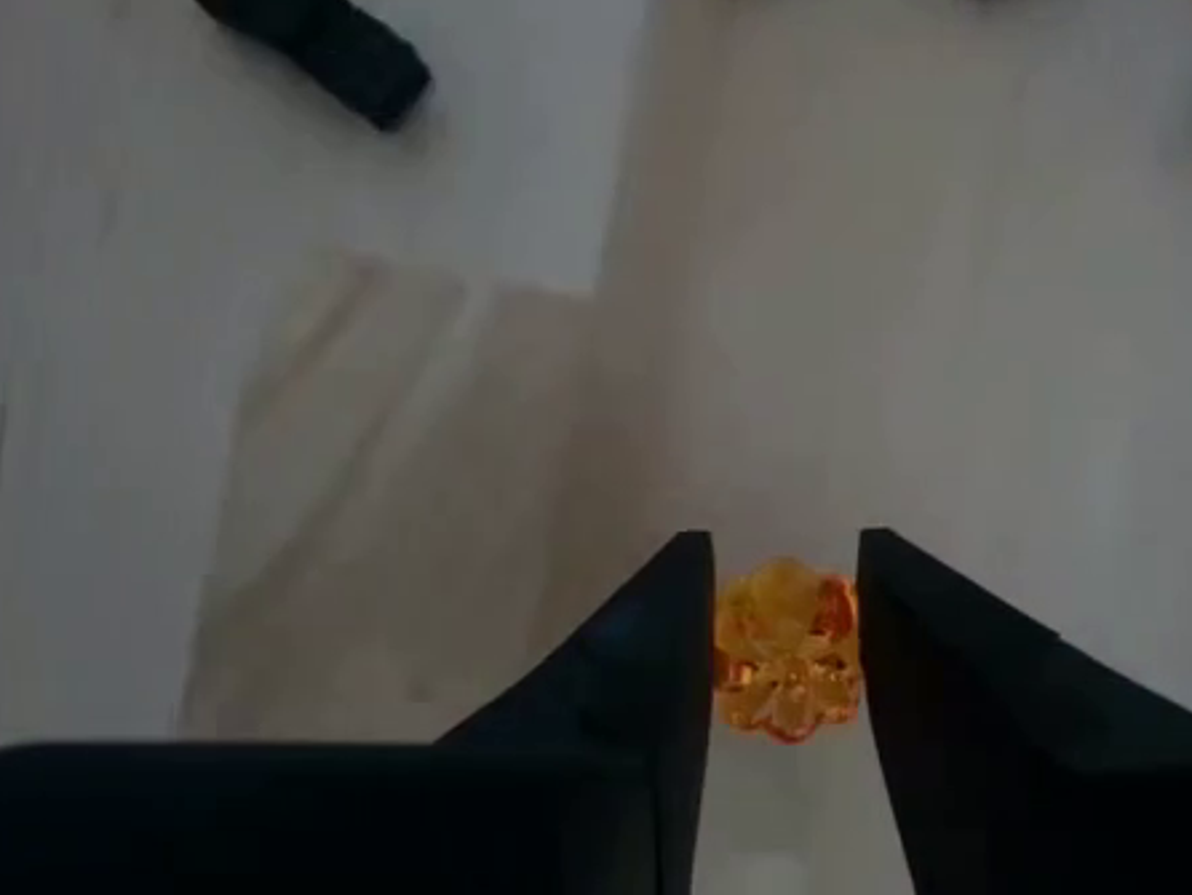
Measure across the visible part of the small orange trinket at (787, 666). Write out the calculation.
True span ≈ 2.1 cm
Endpoints: (787, 559), (787, 744)
Span in the image = 744 − 559 = 185 px
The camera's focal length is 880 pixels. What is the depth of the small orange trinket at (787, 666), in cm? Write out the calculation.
Depth = focal length × true span ÷ span in the image = 880 × 2.1 ÷ 185 = 10.0 cm
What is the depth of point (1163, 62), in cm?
14.9
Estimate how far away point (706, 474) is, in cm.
13.3
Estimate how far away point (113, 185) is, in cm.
12.0
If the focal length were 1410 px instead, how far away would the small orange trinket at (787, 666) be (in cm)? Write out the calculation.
Depth = focal length × true span ÷ span in the image = 1410 × 2.1 ÷ 185 = 16.0 cm
